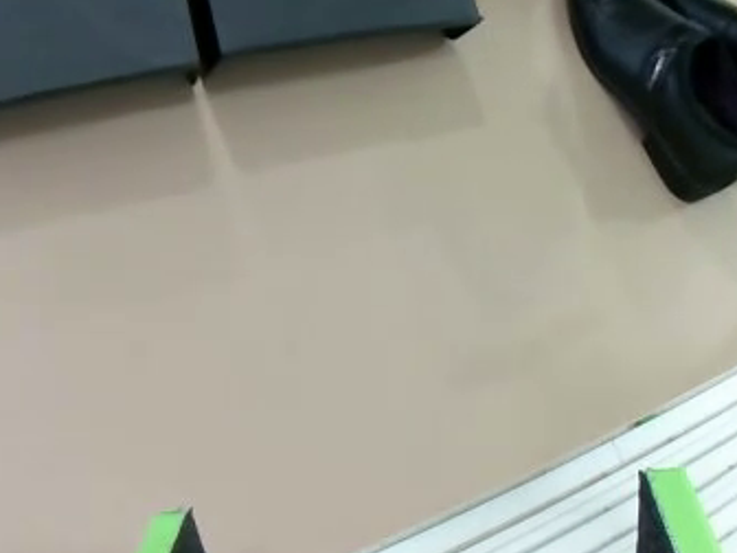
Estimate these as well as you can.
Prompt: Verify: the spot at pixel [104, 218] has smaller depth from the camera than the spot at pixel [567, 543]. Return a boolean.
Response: true

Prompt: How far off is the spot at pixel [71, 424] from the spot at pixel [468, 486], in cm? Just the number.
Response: 27.5

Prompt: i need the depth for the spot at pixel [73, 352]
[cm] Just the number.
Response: 50.2

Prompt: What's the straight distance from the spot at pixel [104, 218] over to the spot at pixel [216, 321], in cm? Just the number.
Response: 10.8

